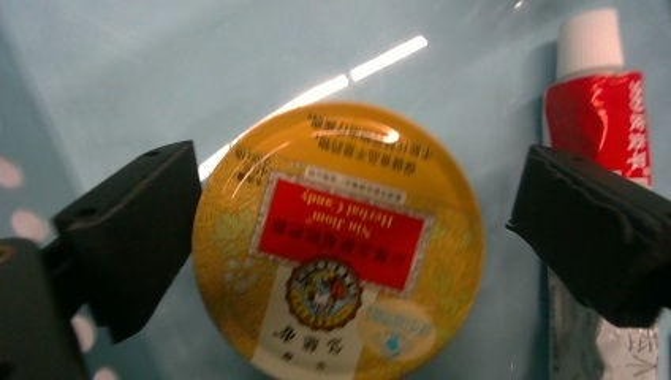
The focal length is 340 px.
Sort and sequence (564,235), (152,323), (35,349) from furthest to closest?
(152,323) → (564,235) → (35,349)

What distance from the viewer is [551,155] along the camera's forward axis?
7.7 centimetres

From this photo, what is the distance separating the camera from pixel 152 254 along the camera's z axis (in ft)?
0.225

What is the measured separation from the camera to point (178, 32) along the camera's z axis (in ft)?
0.340

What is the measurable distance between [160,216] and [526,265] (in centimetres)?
10.3

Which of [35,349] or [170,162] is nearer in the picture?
[35,349]

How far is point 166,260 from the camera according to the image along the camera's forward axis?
7.3cm

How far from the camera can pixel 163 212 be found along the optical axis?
0.233 ft

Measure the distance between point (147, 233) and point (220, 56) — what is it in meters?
0.062

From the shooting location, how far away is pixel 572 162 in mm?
75

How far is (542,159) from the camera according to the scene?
0.254 feet

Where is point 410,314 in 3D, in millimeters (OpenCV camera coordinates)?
(17, 29, 79)

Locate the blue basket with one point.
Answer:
[119,72]

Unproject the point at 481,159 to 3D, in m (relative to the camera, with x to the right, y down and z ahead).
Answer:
(0.045, -0.010, 0.105)

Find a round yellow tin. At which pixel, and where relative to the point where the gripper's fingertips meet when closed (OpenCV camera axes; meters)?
[336, 241], offset (-0.005, 0.016, -0.029)

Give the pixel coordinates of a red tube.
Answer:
(597,111)

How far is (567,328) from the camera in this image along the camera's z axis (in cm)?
9.7

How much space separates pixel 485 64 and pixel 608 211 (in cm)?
6.1

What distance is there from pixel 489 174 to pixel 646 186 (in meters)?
0.037

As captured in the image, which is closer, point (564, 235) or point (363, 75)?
point (564, 235)
